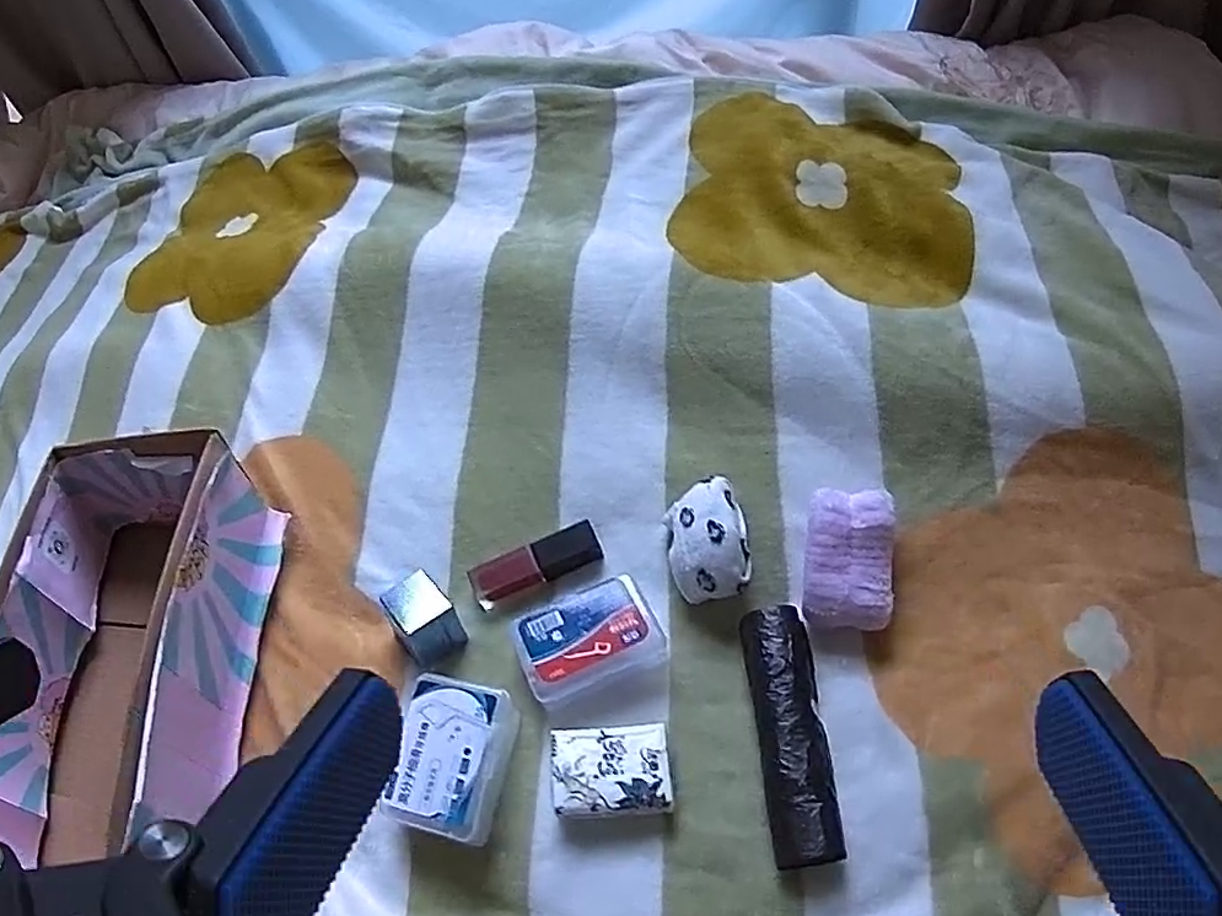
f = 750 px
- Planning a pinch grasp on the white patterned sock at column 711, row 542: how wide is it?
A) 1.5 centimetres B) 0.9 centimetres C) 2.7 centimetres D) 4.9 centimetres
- D)
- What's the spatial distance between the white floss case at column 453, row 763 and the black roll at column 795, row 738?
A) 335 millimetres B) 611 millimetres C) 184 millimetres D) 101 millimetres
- C)
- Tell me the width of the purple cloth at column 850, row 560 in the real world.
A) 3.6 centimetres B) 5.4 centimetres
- B)
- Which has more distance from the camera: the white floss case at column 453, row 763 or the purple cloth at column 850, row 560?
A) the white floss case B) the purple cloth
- B)
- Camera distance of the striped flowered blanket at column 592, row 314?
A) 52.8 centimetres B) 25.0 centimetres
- A)
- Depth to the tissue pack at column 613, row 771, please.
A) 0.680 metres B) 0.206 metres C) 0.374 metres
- C)
